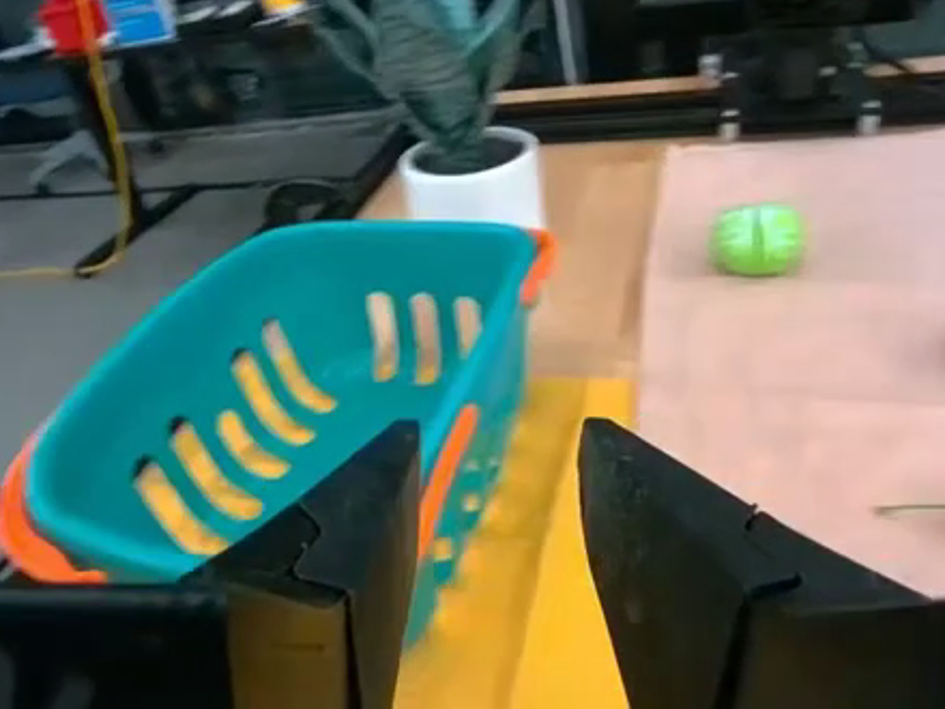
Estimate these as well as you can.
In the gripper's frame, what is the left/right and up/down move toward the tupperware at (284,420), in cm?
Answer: 9.5 left; 12.0 down
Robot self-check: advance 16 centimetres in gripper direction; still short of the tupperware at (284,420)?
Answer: Yes.
